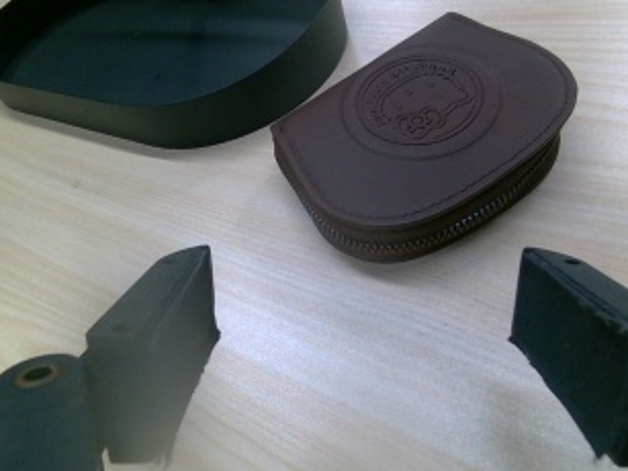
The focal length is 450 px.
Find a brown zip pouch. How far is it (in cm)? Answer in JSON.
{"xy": [420, 146], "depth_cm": 16.0}
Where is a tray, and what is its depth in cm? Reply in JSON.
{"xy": [172, 74], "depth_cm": 28.0}
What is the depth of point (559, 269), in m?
0.085
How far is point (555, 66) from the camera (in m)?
0.163
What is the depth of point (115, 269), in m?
0.201
